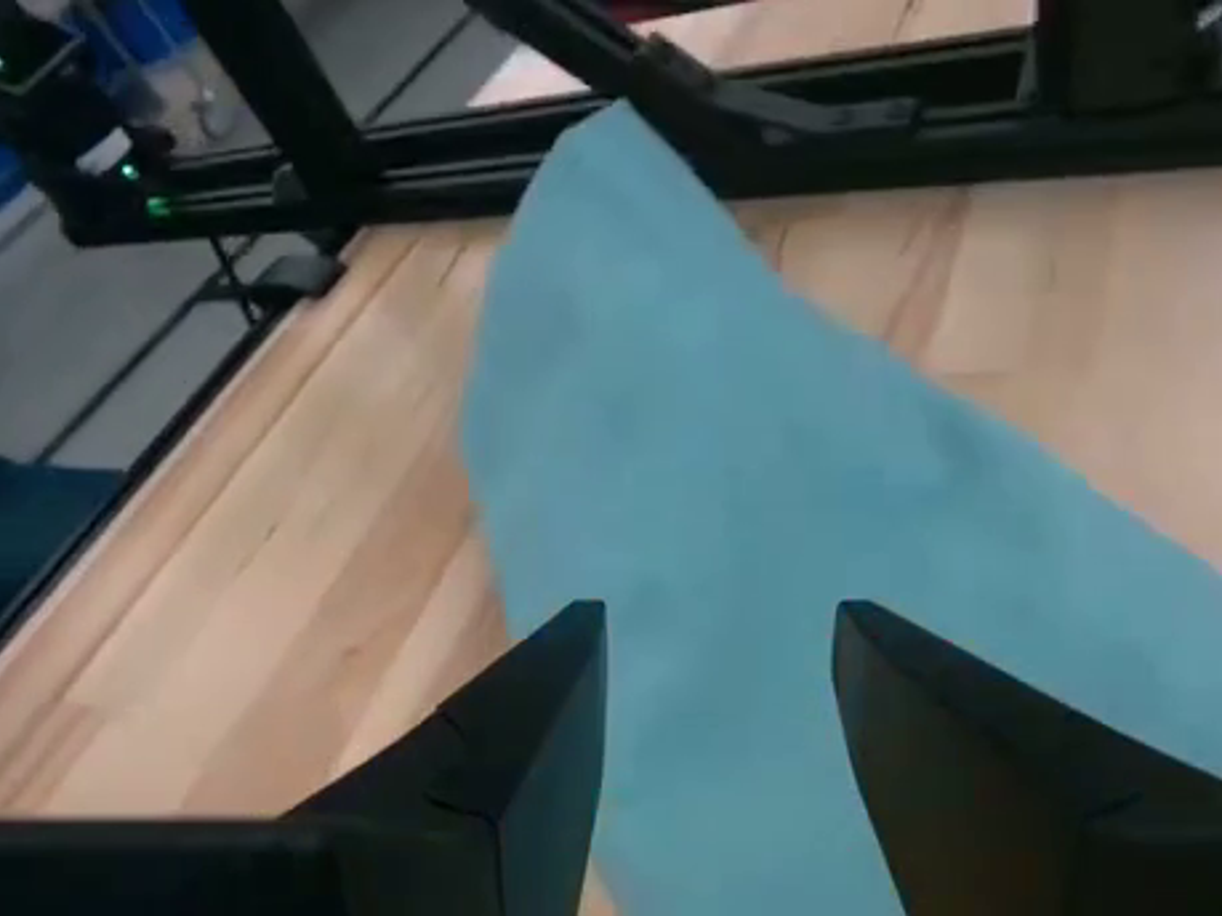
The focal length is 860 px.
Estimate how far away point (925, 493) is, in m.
0.23
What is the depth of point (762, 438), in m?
0.26
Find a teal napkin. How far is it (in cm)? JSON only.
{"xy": [730, 475], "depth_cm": 25.7}
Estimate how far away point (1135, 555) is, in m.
0.20
